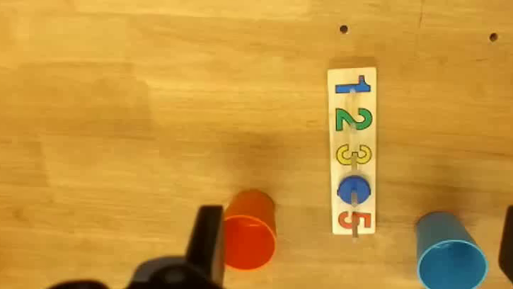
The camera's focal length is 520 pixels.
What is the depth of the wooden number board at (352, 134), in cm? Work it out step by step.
Real span ≈ 21.2 cm
Endpoints: (352, 66), (354, 236)
Span in the image = sqrt((354 - 352)^2 + (236 - 66)^2) = 170 px
Distance = focal length * real span / span in the image = 520 * 21.2 / 170 = 64.8 cm
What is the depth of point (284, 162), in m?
0.642
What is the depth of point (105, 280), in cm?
75.2
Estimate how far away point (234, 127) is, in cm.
63.0
